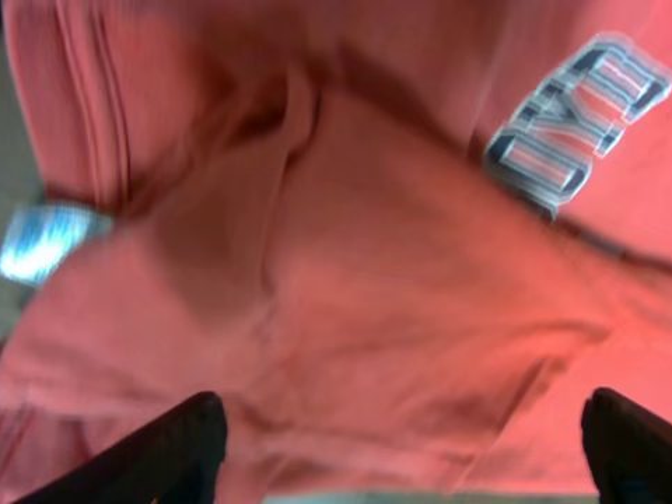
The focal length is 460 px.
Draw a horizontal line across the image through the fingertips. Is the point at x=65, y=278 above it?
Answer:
yes
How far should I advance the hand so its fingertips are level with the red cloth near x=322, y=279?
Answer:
around 61 millimetres
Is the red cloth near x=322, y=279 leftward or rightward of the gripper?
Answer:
left
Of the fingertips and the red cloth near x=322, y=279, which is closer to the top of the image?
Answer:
the red cloth near x=322, y=279
